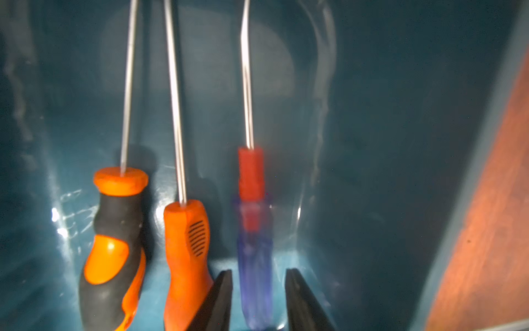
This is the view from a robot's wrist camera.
How distant is the small orange-handled screwdriver at (x=113, y=274) from the gripper fingertips? Report lengths in mm. A rough figure will do. approx. 69 millimetres
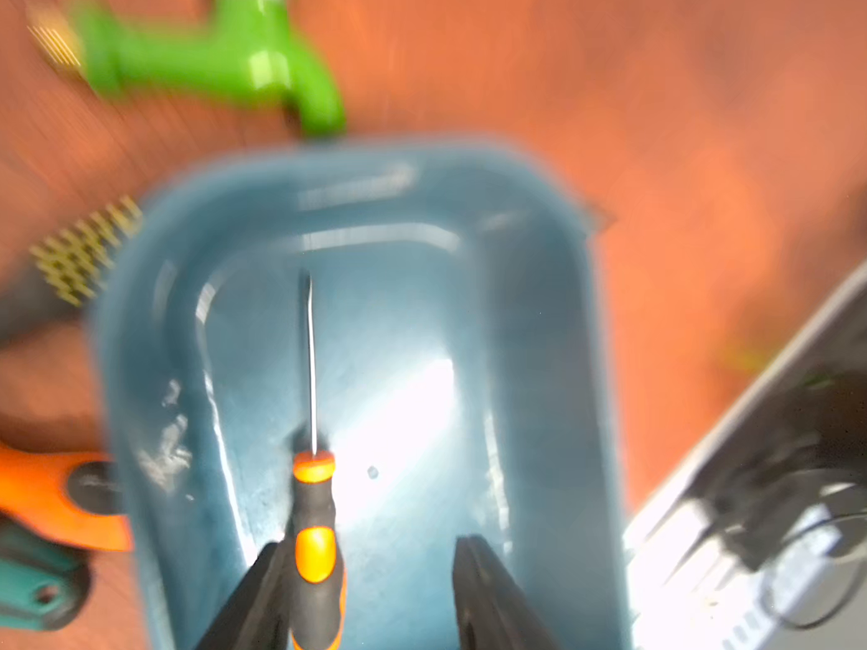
How distant is the green plastic tap fitting from the gripper fingertips? Report lengths in mm. A rough figure will do. approx. 167 millimetres
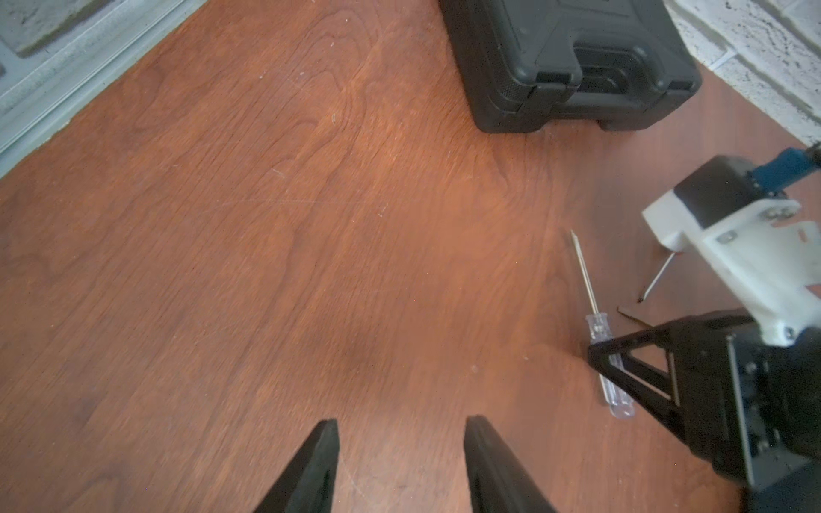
How distant is the black tool case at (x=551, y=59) from the gripper fingertips? Report lengths in mm. A rough figure will do. approx. 268 millimetres
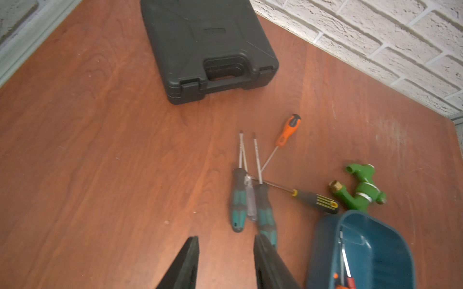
How distant is the small orange-handled screwdriver at (x=291, y=125) from the gripper fingertips? Report lengths in mm. A rough figure will do. approx. 311 millimetres
